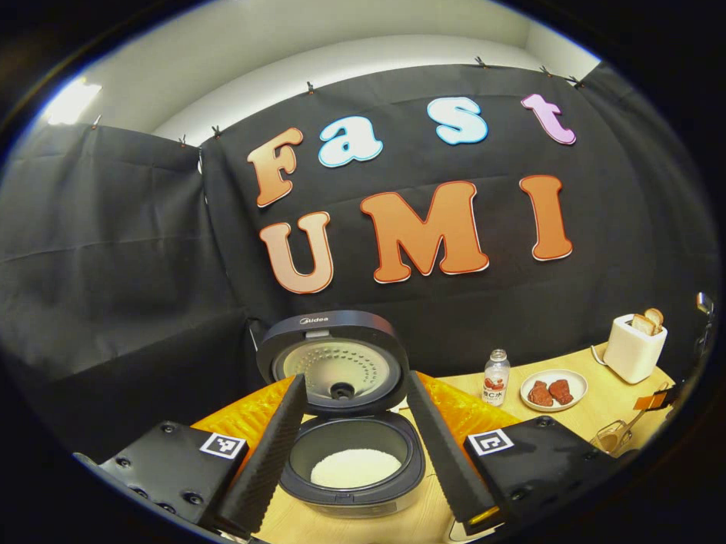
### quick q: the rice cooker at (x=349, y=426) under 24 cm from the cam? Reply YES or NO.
NO

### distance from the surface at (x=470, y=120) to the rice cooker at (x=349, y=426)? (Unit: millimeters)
993 mm

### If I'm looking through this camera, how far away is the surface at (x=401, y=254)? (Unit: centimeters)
74.6 cm

